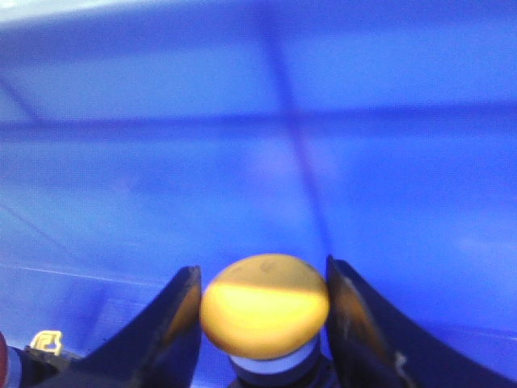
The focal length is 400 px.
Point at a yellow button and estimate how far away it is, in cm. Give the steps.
Pixel: (264, 306)
Edge pixels: (200, 306), (329, 306)
Size in pixels = 329 - 200 = 129 px
Real size: about 3.1 cm
Distance = focal length * real size / size in pixels = 400 * 3.1 / 129 = 9.6 cm
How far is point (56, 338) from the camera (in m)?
0.167
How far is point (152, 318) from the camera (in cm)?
8.5
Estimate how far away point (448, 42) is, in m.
0.067
